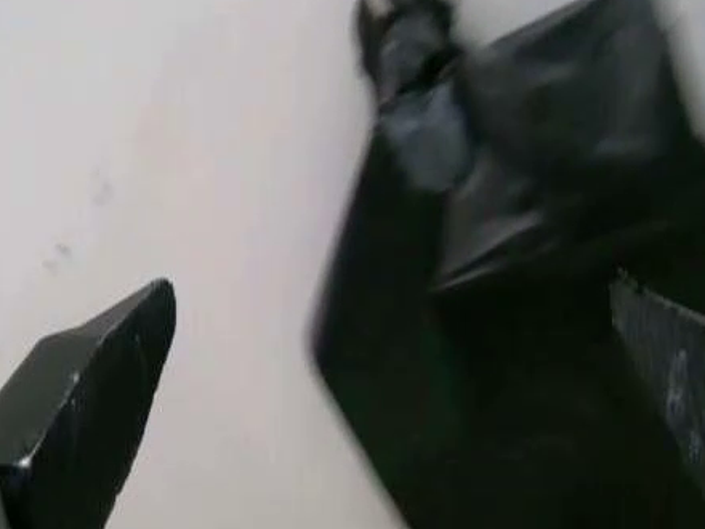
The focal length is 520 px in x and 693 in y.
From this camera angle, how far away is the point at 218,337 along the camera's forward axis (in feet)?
1.78

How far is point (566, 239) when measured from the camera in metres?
0.31

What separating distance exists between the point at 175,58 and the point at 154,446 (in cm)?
35.4

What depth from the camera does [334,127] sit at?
0.43m

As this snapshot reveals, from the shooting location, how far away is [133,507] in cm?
67.4

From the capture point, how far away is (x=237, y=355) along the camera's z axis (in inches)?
21.26

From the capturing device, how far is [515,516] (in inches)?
16.35

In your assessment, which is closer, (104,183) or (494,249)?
(494,249)

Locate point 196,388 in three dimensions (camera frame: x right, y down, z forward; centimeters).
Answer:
(-17.5, 10.4, 57.3)

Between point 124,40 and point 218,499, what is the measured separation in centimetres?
39.4

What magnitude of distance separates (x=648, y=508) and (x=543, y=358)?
0.11 meters

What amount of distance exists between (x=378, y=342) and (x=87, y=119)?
34.5cm

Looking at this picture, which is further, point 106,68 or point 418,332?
point 106,68

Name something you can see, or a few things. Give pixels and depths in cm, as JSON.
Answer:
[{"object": "bag", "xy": [551, 364], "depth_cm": 35.5}]

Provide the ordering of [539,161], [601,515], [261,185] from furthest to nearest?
[261,185] > [601,515] > [539,161]

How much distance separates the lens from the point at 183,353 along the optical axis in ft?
1.84

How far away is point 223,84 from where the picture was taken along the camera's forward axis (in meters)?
0.46

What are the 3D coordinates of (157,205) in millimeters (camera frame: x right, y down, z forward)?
(-197, -44, 521)
